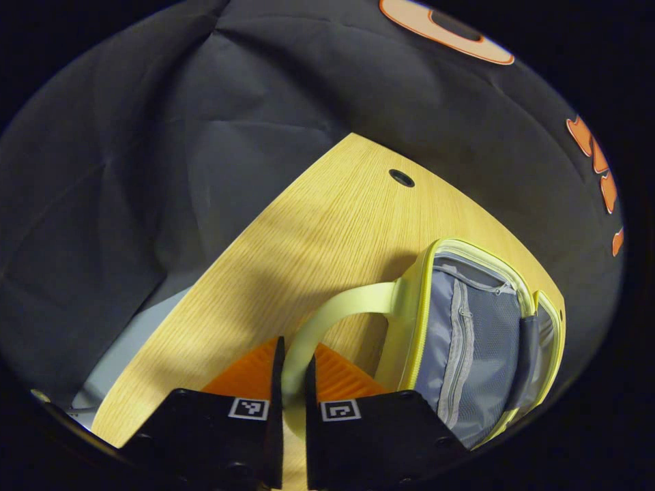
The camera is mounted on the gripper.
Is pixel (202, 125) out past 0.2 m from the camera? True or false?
true

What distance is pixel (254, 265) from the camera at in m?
0.195

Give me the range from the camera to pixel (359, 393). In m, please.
0.079

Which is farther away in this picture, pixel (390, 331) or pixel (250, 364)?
pixel (390, 331)

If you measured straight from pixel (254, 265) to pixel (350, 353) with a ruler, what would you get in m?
0.125

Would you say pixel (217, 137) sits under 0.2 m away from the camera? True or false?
false

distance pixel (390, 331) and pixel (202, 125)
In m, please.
0.575

